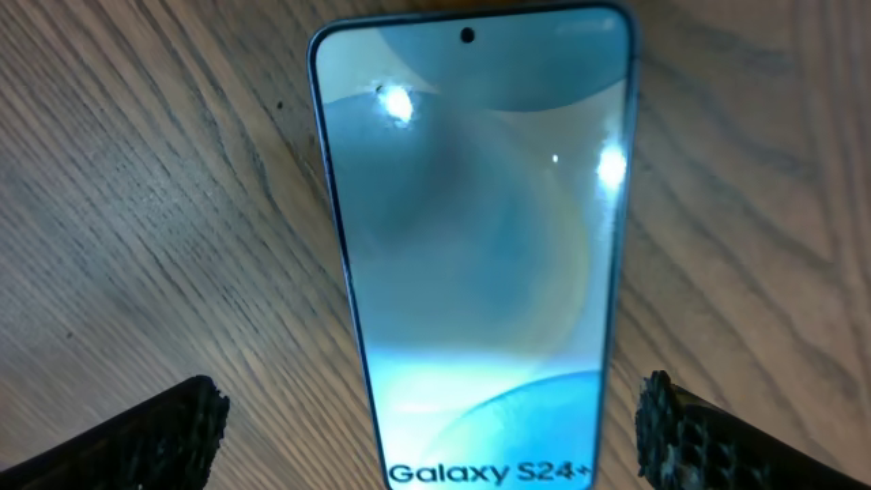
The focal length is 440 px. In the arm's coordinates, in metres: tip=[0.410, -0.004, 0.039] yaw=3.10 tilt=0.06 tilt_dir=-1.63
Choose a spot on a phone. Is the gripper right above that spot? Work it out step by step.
Phone: pixel (475, 245)
Spot straight below the gripper: (433, 316)
Error right in the picture ≈ 0.011 m
Error up in the picture ≈ 0.022 m
Picture right, in the arm's axes = (cos(yaw), sin(yaw)) = (cos(3.10), sin(3.10)) = (-0.999, 0.042)
Picture up, in the arm's axes = (-sin(yaw), cos(yaw)) = (-0.042, -0.999)
Move = error right × picture right + error up × picture up = 0.011 × (-0.999, 0.042) + 0.022 × (-0.042, -0.999) = (-0.012, -0.022) m
New position = tip + move = (0.410, -0.004) + (-0.012, -0.022) = (0.398, -0.026) m
Distance to move = √((-0.012)² + (-0.022)²) = 0.025 m
Lined up (within 0.02 m)? 0.025 ≥ 0.02, so no
